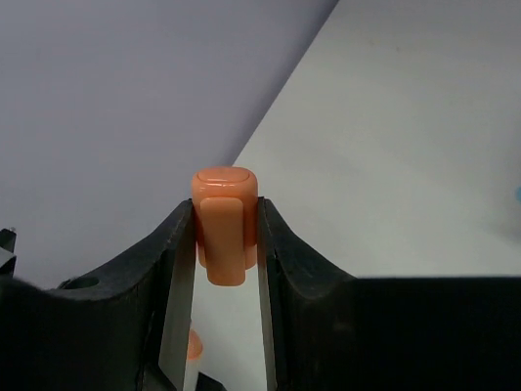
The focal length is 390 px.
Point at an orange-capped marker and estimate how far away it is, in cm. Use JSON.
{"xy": [225, 190], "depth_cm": 13.0}
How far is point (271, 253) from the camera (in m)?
0.092
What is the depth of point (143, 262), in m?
0.087
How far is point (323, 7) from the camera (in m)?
0.715
